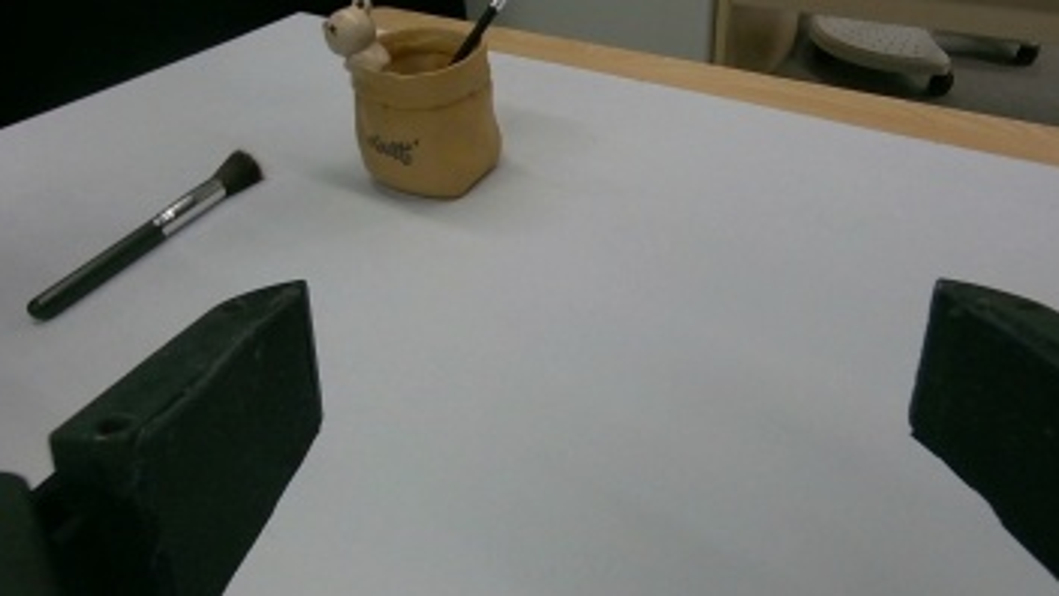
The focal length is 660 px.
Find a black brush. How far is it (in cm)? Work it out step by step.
Pixel: (145, 236)
Opposite edges: (28, 311), (253, 161)
Size in pixels = sqrt((253 - 28)^2 + (311 - 161)^2) = 270 px
Physical size: about 14.3 cm
Depth = focal length * physical size / size in pixels = 660 * 14.3 / 270 = 35.0 cm
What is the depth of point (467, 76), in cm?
34.6
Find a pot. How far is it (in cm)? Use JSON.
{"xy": [422, 115], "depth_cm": 34.7}
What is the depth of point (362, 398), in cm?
26.8
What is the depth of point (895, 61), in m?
1.723
